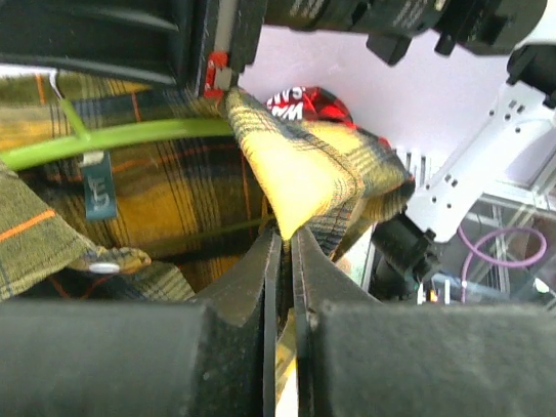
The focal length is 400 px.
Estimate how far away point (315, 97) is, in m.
0.753
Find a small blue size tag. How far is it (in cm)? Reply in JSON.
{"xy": [98, 178], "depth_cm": 19.2}
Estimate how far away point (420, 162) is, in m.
0.801
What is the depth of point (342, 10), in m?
0.174
